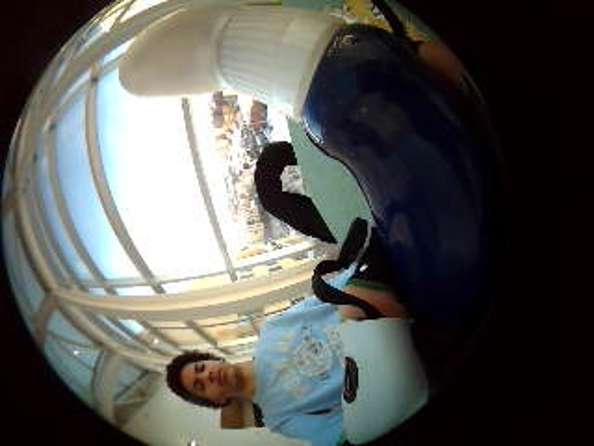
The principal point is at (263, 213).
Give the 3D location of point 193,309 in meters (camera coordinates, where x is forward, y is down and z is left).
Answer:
(1.242, 1.018, 0.732)

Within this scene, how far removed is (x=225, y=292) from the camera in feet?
4.81

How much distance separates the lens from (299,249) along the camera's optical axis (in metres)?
1.85

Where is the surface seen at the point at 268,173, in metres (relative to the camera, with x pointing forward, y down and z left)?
(0.753, -0.212, -0.027)

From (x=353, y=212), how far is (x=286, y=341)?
0.44 m

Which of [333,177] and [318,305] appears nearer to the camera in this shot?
[333,177]

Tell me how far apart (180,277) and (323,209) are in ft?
6.50

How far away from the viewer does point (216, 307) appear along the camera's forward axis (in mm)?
1281

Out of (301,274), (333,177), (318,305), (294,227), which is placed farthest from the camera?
(301,274)

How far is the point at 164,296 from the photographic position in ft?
4.50

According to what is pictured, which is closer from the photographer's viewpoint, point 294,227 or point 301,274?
point 294,227

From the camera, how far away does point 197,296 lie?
142.7 centimetres

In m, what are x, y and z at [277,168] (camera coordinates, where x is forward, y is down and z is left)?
(0.751, -0.243, -0.077)

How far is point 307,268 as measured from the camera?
1580mm

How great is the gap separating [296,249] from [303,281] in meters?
0.52

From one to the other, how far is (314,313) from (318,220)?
1.431 ft

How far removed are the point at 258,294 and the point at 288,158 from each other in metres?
1.28

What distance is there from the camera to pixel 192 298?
4.629 feet

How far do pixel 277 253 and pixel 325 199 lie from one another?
62.32 inches

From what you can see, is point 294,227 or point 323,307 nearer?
point 323,307

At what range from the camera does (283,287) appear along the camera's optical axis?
1.37 m

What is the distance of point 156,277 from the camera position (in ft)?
5.32

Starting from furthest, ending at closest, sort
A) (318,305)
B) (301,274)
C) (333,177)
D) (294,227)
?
(301,274), (294,227), (318,305), (333,177)
